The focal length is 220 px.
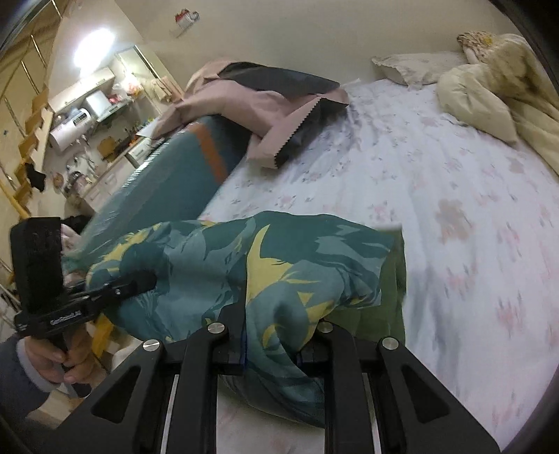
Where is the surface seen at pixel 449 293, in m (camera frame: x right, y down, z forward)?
(0.185, 0.062, 0.157)

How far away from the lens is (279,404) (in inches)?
2.90

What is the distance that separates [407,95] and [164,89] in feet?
9.261

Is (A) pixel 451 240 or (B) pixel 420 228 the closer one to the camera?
(A) pixel 451 240

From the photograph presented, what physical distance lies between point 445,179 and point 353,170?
0.177 meters

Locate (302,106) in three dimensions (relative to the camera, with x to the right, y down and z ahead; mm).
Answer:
(85, -324, 480)

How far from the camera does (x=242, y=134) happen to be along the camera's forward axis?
659mm

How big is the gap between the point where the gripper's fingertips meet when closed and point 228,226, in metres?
0.052

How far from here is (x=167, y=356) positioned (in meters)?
0.064

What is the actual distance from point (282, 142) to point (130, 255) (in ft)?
1.329

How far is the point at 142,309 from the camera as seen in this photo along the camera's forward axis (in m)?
0.161

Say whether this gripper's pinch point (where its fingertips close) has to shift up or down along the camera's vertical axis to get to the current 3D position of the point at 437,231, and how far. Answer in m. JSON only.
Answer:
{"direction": "up", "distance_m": 0.038}

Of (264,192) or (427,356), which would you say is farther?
(264,192)

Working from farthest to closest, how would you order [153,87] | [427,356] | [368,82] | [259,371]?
[153,87] > [368,82] > [427,356] > [259,371]

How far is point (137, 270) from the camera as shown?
0.547ft

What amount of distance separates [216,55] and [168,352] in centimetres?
141.8

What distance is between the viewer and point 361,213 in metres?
0.295

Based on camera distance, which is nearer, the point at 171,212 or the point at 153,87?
the point at 171,212

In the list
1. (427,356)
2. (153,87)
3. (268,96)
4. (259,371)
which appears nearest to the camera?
(259,371)

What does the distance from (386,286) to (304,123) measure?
475mm

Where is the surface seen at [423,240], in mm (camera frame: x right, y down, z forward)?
(186, 9, 212)

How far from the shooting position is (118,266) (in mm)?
163

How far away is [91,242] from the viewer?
0.296m

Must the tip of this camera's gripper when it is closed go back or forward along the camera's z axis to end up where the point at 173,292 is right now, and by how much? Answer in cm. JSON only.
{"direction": "forward", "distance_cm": 2.6}

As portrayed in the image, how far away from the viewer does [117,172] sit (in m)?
1.928

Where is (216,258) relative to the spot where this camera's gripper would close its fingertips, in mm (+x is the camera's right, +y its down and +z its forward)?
(-35, -20, 4)
